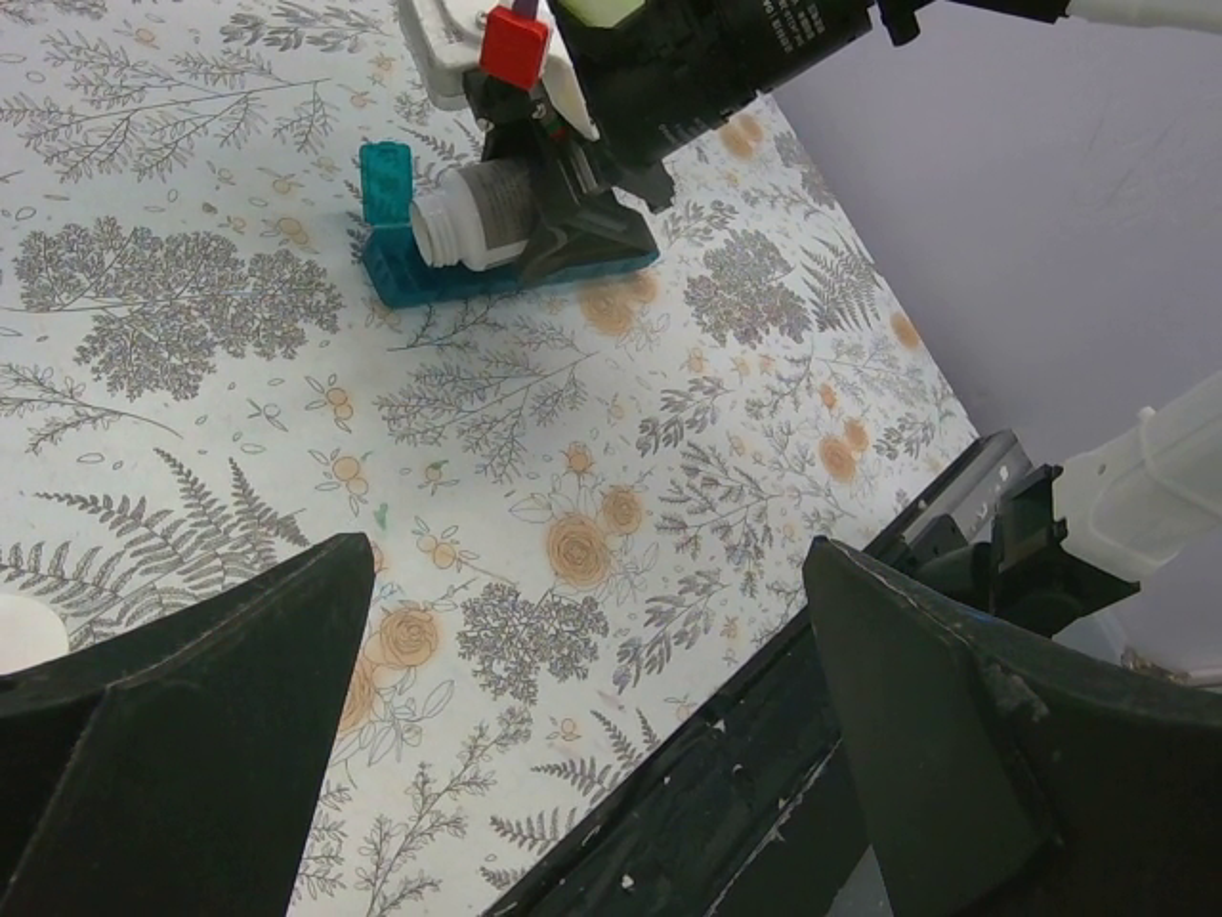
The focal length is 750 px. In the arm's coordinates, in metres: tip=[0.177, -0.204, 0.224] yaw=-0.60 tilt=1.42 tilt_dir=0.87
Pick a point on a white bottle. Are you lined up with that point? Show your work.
White bottle: pixel (478, 220)
Spot straight below the gripper: (298, 716)
Offset right in the picture ≈ 0.017 m
Offset up in the picture ≈ 0.213 m
Picture right, in the arm's axes = (cos(yaw), sin(yaw)) = (cos(-0.60), sin(-0.60)) = (0.825, -0.565)
Picture up, in the arm's axes = (-sin(yaw), cos(yaw)) = (0.565, 0.825)
Move = offset right × picture right + offset up × picture up = 0.017 × (0.825, -0.565) + 0.213 × (0.565, 0.825) = (0.134, 0.166) m
New position = tip + move = (0.177, -0.204) + (0.134, 0.166) = (0.311, -0.038) m
Length of the move = √(0.134² + 0.166²) = 0.213 m
Lined up (within 0.02 m)? 0.213 ≥ 0.02, so no
